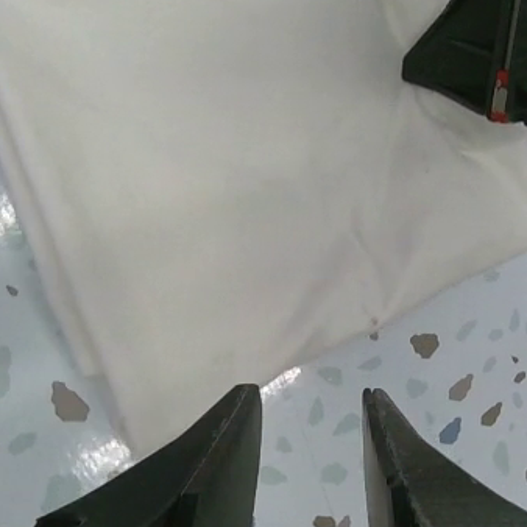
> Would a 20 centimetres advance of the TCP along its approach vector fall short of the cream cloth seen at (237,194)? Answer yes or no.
No.
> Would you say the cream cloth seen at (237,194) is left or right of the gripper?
Left.
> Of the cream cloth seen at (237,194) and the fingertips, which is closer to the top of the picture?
The cream cloth seen at (237,194).
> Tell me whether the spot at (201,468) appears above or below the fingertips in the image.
Below.
